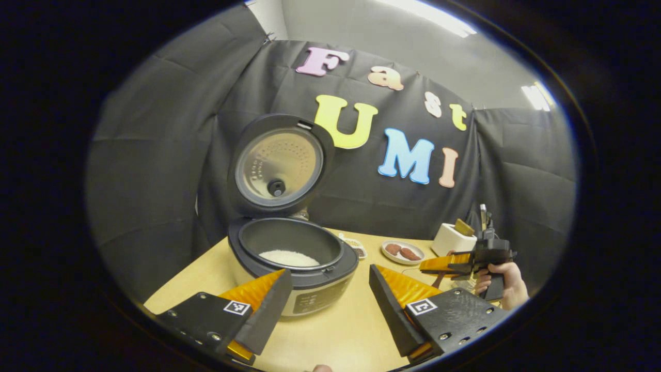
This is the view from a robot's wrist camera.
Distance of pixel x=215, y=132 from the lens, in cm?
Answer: ~64.6 centimetres
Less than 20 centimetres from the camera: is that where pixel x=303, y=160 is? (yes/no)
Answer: no
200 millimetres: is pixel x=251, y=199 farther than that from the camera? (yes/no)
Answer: yes
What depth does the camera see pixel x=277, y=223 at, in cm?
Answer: ~37.5 centimetres
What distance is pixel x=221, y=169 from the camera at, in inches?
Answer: ~27.1 inches
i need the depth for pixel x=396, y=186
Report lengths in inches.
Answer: ~35.9 inches
